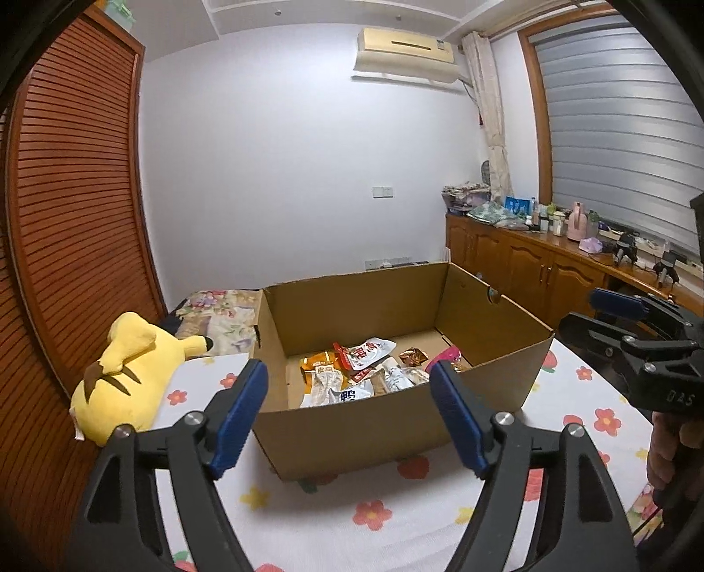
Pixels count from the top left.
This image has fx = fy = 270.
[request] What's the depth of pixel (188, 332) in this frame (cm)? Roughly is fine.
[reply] 94 centimetres.
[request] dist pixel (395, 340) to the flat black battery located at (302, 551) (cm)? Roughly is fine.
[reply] Can't see any flat black battery.
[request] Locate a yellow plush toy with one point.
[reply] (123, 374)
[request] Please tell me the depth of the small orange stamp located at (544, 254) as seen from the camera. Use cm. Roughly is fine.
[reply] No small orange stamp visible.
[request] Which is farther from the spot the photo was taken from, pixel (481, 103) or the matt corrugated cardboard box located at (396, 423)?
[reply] Pixel (481, 103).
